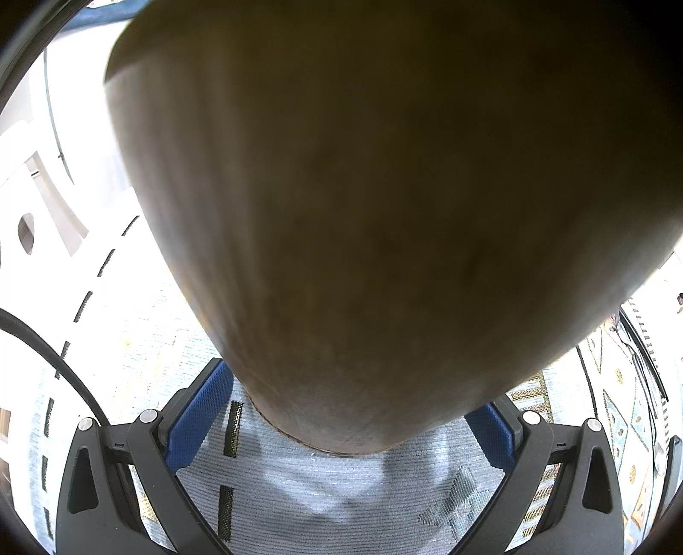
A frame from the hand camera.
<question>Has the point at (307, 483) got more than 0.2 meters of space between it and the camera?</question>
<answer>No</answer>
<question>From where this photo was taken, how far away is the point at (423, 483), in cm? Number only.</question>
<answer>9.6</answer>
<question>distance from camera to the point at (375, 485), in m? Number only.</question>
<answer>0.095</answer>
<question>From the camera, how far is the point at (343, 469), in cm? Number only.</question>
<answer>9.9</answer>
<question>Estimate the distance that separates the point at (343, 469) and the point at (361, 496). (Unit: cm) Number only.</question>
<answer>1.7</answer>
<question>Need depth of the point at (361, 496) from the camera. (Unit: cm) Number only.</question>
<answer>9.1</answer>
